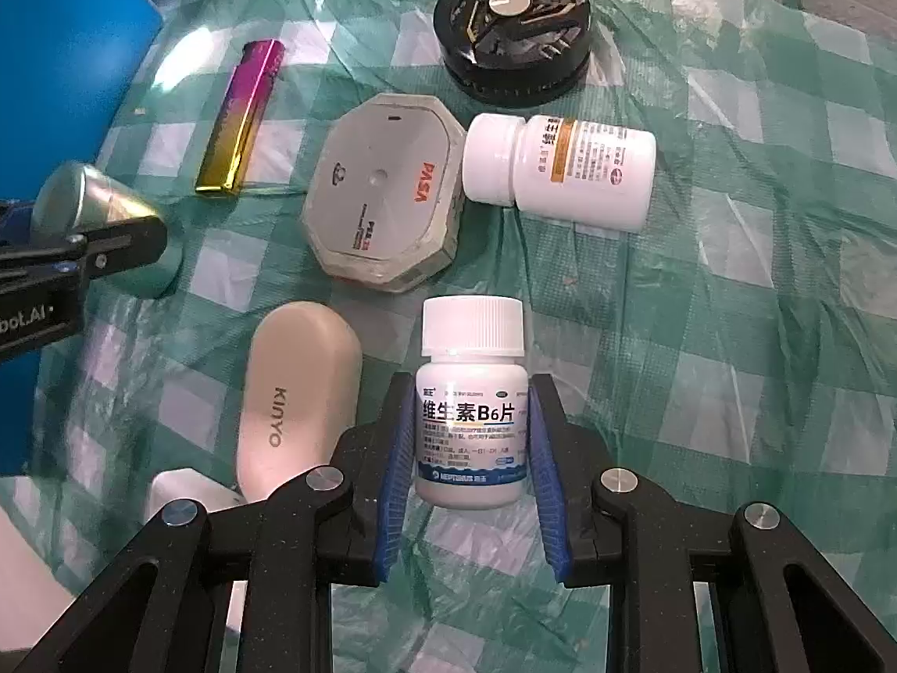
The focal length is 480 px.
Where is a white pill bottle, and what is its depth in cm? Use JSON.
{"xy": [473, 384], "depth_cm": 10.3}
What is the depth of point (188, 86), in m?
0.212
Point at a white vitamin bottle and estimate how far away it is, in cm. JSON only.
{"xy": [573, 170], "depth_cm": 13.2}
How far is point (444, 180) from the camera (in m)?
0.149
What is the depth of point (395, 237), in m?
0.147
